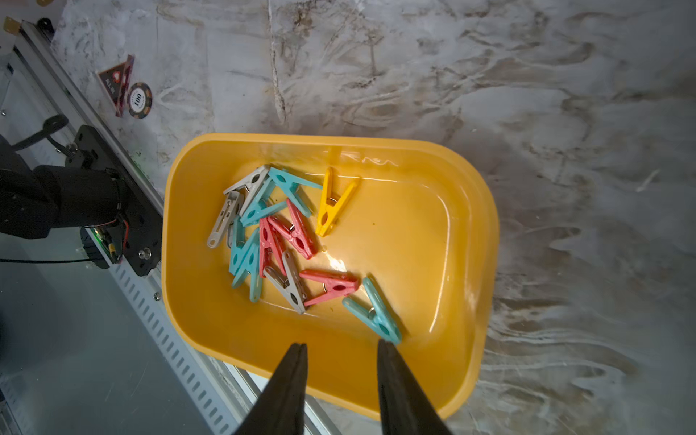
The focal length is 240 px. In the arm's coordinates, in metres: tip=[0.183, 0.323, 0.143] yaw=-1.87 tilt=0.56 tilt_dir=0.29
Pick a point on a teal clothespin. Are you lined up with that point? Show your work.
Teal clothespin: at (378, 319)
Where the gripper would land: (392, 278)
Offset right in the image ≈ -0.010 m
Offset up in the image ≈ -0.030 m
Image right, in the arm's axes = (cos(yaw), sin(yaw)) = (cos(-1.87), sin(-1.87)) = (-0.295, -0.956)
Image up, in the arm's axes = (-sin(yaw), cos(yaw)) = (0.956, -0.295)
Move = offset right × image right + offset up × image up = -0.010 × (-0.295, -0.956) + (-0.030) × (0.956, -0.295) = (-0.026, 0.018) m
Target = tip + move = (0.183, 0.323) + (-0.026, 0.018) = (0.157, 0.341) m
Distance to move = √((-0.026)² + 0.018²) = 0.032 m
Lined up (within 0.02 m)? 0.032 ≥ 0.02, so no
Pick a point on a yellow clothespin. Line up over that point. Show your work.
Yellow clothespin: at (330, 210)
Where the gripper would land: (392, 278)
Offset right in the image ≈ -0.051 m
Offset up in the image ≈ 0.054 m
Image right, in the arm's axes = (cos(yaw), sin(yaw)) = (cos(-1.87), sin(-1.87)) = (-0.295, -0.956)
Image up, in the arm's axes = (-sin(yaw), cos(yaw)) = (0.956, -0.295)
Move = offset right × image right + offset up × image up = -0.051 × (-0.295, -0.956) + 0.054 × (0.956, -0.295) = (0.067, 0.033) m
Target = tip + move = (0.183, 0.323) + (0.067, 0.033) = (0.250, 0.356) m
Distance to move = √(0.067² + 0.033²) = 0.075 m
Already lined up (within 0.02 m)? 0.075 ≥ 0.02, so no
